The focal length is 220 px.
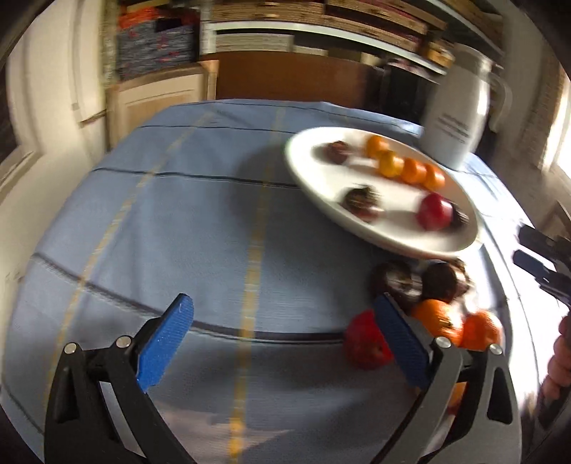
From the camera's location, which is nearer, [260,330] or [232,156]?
[260,330]

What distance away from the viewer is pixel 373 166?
0.949ft

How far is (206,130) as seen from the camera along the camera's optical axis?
0.34 meters

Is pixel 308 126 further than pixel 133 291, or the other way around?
pixel 308 126

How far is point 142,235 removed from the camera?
179mm

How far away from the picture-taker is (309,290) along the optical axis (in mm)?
160

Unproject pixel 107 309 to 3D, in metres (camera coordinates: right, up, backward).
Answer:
(-0.138, -0.059, -0.124)

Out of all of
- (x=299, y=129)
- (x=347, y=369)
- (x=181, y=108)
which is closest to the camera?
(x=347, y=369)

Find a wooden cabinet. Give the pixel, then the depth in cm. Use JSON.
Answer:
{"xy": [156, 96], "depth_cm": 84.3}

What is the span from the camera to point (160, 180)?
237 millimetres

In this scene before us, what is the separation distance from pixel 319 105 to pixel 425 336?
58.3cm

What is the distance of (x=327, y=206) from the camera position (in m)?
0.17

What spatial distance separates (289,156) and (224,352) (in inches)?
7.26

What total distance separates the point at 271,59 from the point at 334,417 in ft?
4.08

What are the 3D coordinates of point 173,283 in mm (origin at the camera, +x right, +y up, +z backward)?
(-84, -37, -152)

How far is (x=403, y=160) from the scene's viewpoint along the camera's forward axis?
0.843 ft

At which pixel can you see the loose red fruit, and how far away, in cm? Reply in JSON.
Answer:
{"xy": [363, 344], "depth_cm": 11.1}

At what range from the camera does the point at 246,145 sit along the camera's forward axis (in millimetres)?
309

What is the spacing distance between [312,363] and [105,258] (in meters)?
0.20
